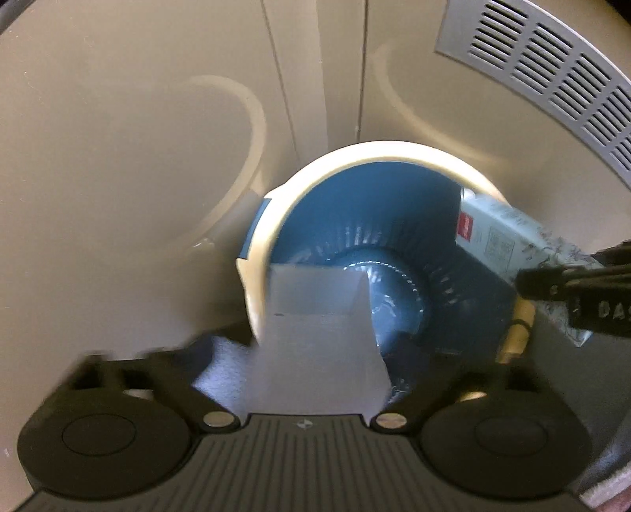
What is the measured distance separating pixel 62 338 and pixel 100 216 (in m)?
0.07

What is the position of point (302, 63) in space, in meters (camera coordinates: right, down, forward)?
(-0.005, -0.169, 0.208)

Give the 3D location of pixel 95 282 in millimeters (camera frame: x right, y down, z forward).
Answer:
(-112, 11, 125)

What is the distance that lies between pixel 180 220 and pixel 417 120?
246mm

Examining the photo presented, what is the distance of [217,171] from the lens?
0.19 m

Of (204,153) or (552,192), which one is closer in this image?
(204,153)

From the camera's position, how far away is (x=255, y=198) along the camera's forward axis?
26.1cm

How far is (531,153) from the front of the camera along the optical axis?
20.4 cm

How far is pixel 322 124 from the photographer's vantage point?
0.32 m

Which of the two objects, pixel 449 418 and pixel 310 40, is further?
pixel 310 40

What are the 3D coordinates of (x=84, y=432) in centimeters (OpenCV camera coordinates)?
(-4.9, 3.8, 4.2)

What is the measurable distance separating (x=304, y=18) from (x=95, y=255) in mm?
219

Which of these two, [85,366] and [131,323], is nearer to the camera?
[85,366]

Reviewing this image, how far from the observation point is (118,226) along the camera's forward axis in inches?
5.02

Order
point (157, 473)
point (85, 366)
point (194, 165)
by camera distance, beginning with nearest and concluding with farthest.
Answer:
point (157, 473) → point (85, 366) → point (194, 165)

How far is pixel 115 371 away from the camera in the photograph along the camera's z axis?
0.242 feet

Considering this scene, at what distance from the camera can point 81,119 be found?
0.08m

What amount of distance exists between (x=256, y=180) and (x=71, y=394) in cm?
22.3

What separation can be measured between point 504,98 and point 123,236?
293mm

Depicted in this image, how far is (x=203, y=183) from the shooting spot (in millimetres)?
182

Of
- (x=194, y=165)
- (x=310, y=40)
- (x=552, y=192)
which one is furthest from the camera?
(x=552, y=192)

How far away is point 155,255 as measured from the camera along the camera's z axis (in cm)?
16.8

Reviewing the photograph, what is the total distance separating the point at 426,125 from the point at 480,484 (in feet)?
1.01
